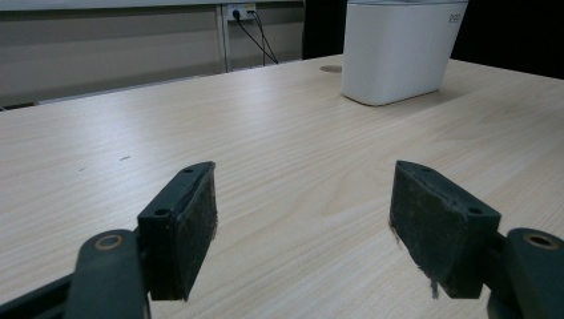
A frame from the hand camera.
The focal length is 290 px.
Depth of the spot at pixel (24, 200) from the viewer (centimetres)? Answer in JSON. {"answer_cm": 20.0}
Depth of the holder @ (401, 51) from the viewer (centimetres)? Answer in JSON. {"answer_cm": 31.9}
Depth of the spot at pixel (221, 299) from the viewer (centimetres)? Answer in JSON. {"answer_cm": 13.9}
